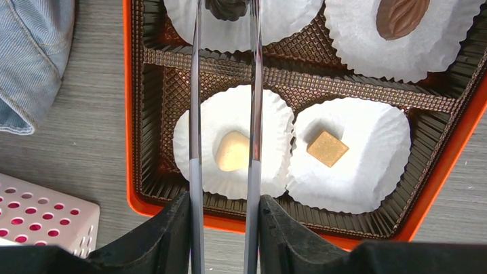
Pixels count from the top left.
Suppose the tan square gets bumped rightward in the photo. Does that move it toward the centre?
No

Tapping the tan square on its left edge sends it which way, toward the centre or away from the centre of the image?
Away from the centre

